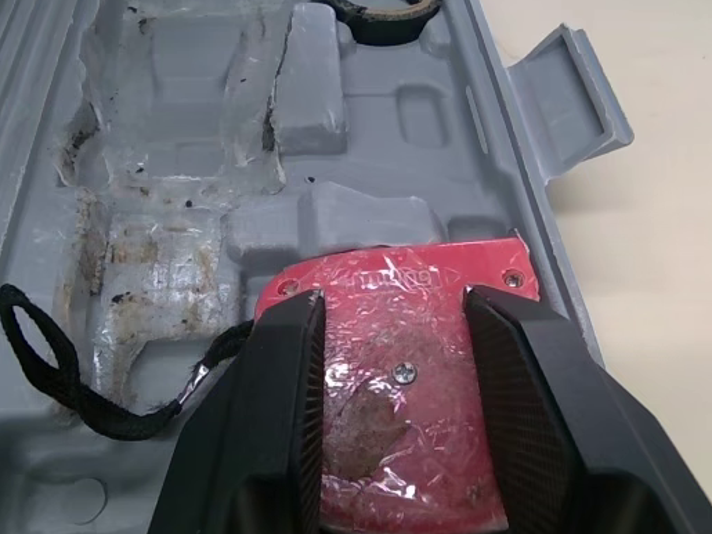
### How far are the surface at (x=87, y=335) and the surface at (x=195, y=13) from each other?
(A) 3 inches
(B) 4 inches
B

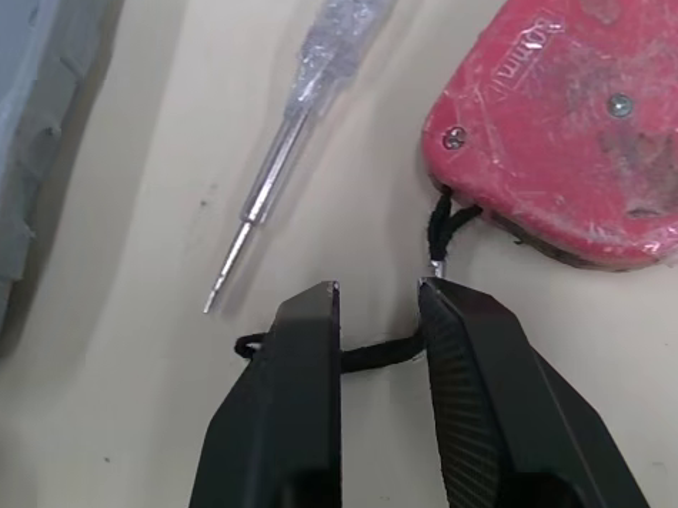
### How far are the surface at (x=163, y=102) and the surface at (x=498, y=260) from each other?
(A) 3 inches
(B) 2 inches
A

